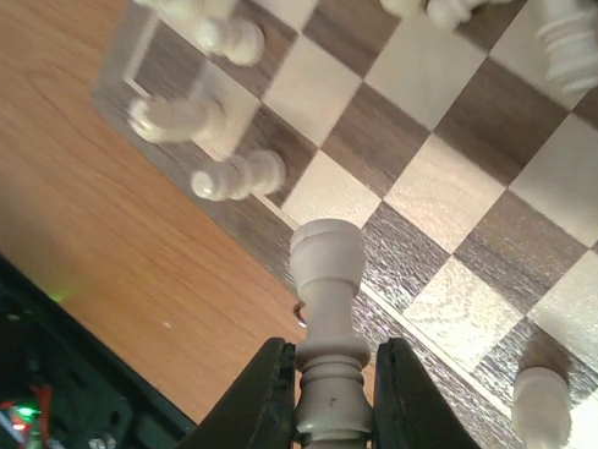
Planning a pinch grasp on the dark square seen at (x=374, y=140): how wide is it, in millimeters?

In reality, the dark square seen at (x=374, y=140) is 29mm wide.

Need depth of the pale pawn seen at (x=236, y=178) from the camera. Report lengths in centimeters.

The z-distance from the camera to the pale pawn seen at (x=236, y=178) is 16.0cm.

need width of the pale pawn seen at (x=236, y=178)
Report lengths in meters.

For the pale pawn seen at (x=236, y=178), the width is 0.015m.

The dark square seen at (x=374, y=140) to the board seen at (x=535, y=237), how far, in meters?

The segment joining the dark square seen at (x=374, y=140) and the board seen at (x=535, y=237) has a length of 0.062m.

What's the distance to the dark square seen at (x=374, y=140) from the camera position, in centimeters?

The dark square seen at (x=374, y=140) appears at a camera distance of 17.0cm.

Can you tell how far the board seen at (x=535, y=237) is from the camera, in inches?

From the lens, the board seen at (x=535, y=237) is about 6.0in away.

